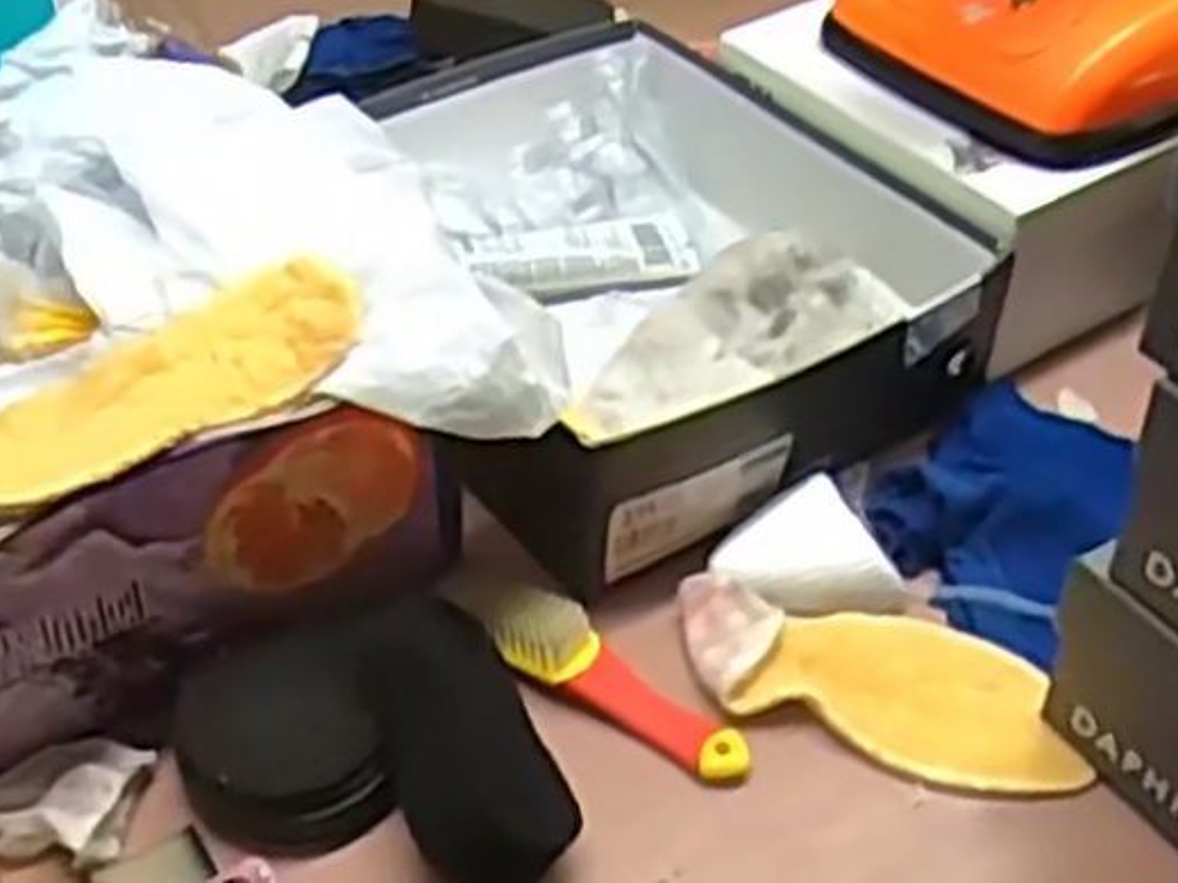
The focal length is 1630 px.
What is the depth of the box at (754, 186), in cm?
84.2
